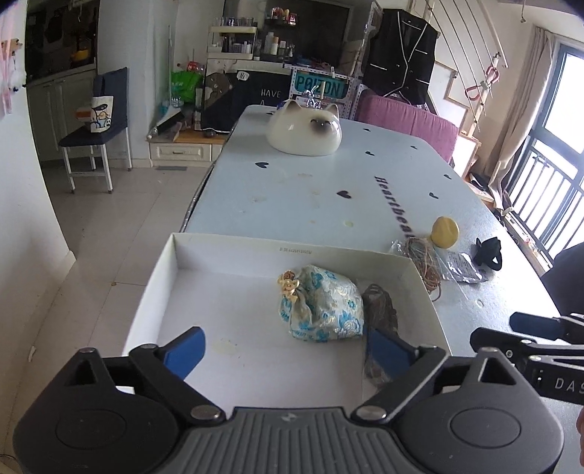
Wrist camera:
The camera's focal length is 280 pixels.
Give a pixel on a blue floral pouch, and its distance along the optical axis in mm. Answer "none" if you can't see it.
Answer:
column 322, row 305, 250 millimetres
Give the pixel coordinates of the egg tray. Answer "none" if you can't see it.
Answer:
none
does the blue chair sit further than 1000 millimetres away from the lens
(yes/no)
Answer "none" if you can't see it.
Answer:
Yes.
